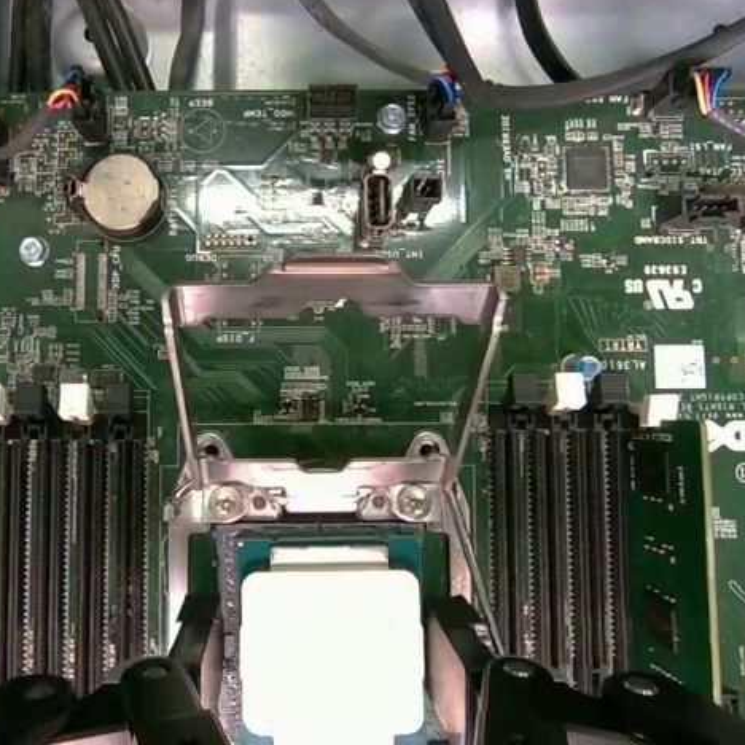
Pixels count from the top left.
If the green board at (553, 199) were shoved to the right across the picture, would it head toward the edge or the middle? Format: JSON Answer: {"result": "the edge"}
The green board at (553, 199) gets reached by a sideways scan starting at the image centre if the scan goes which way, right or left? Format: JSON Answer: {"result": "right"}
